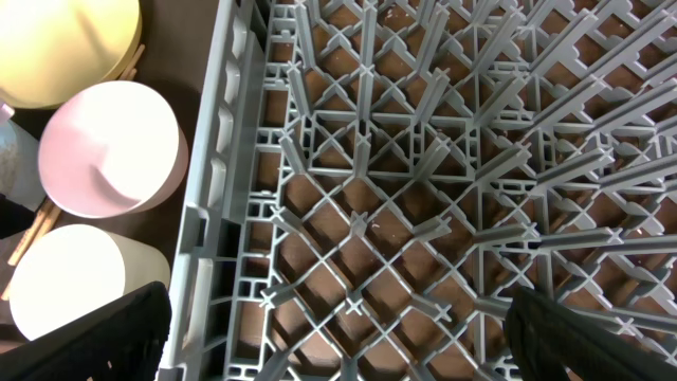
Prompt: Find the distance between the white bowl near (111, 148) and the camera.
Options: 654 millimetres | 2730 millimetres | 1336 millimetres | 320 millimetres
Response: 320 millimetres

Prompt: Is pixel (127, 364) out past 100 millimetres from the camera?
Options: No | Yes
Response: No

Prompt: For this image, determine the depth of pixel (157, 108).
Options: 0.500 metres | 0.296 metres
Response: 0.296 metres

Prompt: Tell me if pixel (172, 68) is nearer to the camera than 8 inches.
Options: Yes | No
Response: No

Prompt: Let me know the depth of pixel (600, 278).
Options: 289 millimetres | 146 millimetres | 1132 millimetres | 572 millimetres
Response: 289 millimetres

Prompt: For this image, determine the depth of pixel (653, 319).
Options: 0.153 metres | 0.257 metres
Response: 0.257 metres

